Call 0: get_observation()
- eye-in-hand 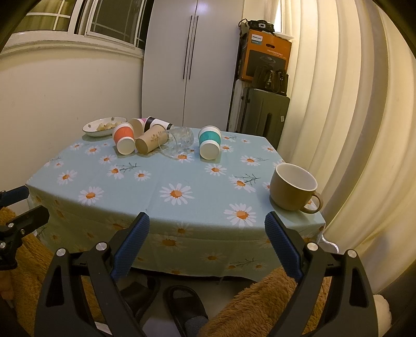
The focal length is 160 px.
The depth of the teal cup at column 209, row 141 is 416 millimeters.
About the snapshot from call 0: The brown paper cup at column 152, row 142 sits 420 millimeters from the camera.
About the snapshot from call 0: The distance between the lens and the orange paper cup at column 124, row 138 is 389 millimeters.
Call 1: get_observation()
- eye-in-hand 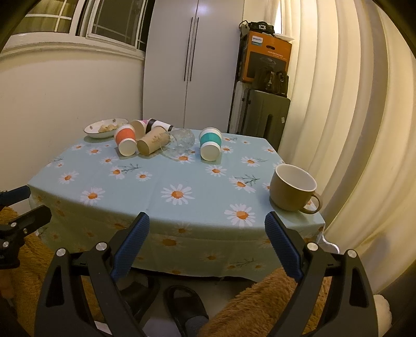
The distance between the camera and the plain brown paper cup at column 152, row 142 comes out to 422 millimeters.
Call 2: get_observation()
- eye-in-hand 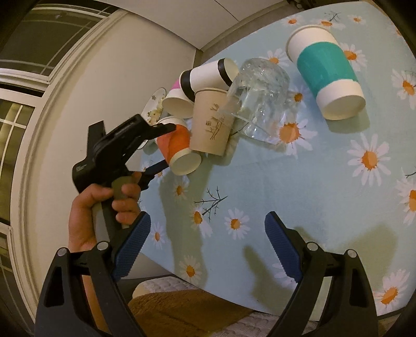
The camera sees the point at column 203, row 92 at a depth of 199 millimeters.
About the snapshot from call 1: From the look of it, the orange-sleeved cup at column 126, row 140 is 397 millimeters from the camera.
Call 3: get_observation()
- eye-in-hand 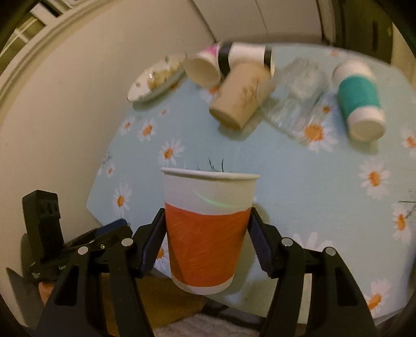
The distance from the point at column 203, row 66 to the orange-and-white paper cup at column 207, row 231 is 273 millimeters.
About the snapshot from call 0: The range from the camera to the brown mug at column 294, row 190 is 257 millimeters.
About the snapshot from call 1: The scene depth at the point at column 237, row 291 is 466 millimeters.
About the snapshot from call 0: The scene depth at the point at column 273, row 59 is 1091 millimeters.
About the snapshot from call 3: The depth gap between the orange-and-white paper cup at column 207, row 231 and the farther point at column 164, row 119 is 220 millimeters.
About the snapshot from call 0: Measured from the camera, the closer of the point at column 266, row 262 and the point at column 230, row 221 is the point at column 230, row 221.
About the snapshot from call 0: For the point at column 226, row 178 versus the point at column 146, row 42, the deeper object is the point at column 146, row 42.
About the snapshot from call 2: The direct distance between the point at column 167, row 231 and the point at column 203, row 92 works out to 269 millimeters.
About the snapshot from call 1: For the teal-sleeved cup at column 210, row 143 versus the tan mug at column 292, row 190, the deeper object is the teal-sleeved cup.
